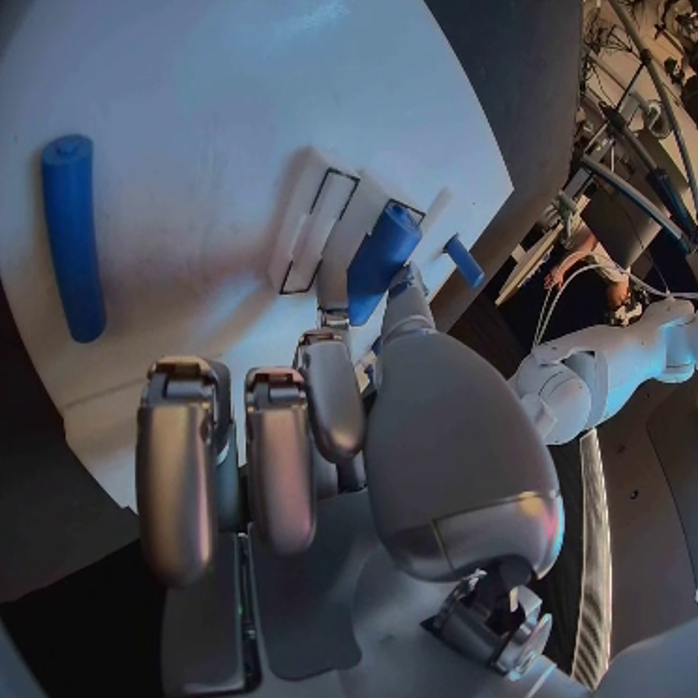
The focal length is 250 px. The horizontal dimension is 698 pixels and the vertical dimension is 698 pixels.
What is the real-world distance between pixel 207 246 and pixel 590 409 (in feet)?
1.330

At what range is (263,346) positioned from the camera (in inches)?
6.47

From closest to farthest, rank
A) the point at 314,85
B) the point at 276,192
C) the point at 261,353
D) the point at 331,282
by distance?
the point at 314,85
the point at 276,192
the point at 331,282
the point at 261,353

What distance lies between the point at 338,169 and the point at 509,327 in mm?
2819

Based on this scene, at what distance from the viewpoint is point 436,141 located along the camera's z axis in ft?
0.404

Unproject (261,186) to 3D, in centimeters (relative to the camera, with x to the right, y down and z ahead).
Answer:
(-3.5, -5.0, 8.8)

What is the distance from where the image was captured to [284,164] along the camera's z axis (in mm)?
87

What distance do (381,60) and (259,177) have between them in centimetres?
6.1

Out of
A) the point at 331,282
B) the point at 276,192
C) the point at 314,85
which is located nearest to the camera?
the point at 314,85

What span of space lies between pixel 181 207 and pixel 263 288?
59mm

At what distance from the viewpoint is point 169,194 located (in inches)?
2.61

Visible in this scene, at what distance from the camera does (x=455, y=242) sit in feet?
0.704

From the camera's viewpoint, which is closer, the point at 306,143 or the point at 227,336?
the point at 306,143

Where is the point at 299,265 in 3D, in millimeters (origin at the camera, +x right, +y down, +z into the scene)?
(-24, -32, 117)

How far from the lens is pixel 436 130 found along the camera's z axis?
0.116m

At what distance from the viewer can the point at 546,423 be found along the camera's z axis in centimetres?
22.7

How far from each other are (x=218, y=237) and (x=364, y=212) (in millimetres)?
64

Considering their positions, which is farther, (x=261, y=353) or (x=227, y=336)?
(x=261, y=353)

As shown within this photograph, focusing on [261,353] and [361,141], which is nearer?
[361,141]

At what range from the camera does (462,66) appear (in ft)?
0.299

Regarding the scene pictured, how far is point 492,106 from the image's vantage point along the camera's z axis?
0.125 m

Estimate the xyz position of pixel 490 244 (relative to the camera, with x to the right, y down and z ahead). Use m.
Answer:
(0.231, -0.138, 0.359)

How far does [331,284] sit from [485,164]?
16.5 cm
